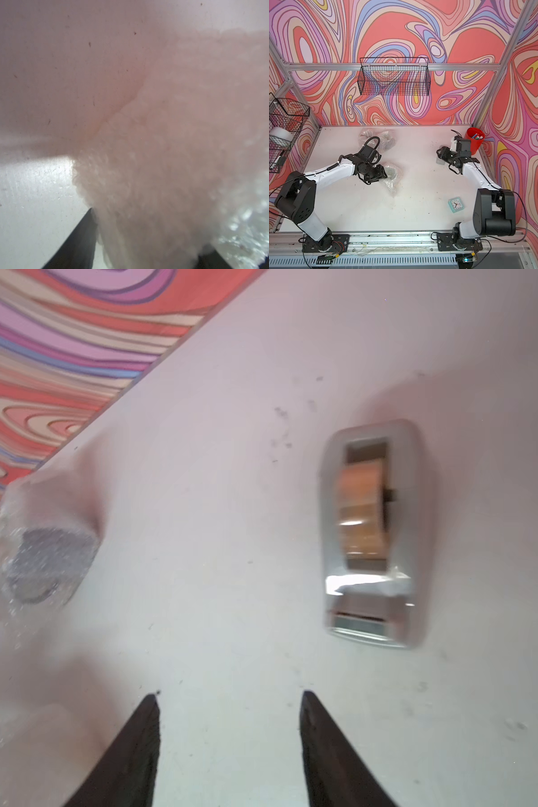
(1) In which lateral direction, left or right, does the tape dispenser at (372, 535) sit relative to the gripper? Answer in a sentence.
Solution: Pretty sure it's right.
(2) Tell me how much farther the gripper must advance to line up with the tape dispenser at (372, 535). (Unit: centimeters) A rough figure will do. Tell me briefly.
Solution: 8 cm forward.
